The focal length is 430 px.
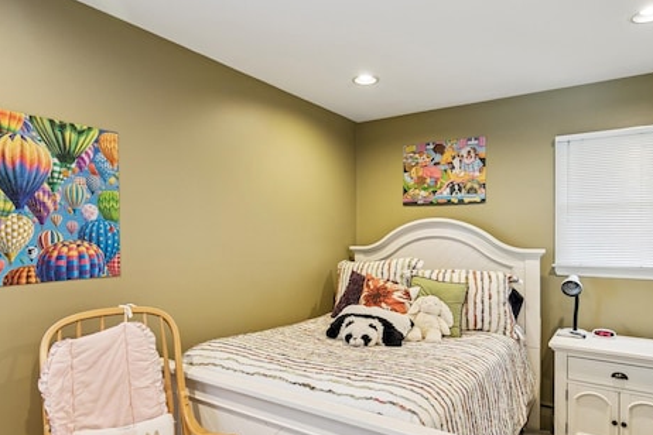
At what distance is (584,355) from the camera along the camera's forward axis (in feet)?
8.33

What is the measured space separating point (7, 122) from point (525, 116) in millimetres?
3175

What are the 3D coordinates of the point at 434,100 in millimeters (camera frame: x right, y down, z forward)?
(861, -919, 3435)

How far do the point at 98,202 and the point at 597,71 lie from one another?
10.1ft

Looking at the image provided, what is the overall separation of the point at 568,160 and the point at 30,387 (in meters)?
3.43

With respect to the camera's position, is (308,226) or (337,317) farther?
(308,226)

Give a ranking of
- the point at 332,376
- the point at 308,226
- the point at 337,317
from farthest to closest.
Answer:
the point at 308,226 → the point at 337,317 → the point at 332,376

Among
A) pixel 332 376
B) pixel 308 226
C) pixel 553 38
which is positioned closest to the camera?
pixel 332 376

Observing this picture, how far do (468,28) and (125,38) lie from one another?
5.85 feet

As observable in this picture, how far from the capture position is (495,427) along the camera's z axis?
2.09m

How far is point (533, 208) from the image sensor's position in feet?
10.5

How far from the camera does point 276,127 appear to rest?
10.5 feet

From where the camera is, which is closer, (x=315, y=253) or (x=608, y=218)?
(x=608, y=218)

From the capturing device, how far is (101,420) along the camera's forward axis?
5.50 ft

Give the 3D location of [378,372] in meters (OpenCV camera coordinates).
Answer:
(0.23, 0.69, 1.88)

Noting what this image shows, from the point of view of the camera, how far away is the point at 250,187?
2970mm

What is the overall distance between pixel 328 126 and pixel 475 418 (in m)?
2.61

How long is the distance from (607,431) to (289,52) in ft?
9.55

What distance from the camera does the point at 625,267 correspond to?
2.82 meters

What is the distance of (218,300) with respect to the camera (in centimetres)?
269

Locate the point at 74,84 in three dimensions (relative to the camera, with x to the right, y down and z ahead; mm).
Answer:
(-1181, -624, 2076)

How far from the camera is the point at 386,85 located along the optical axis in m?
3.12
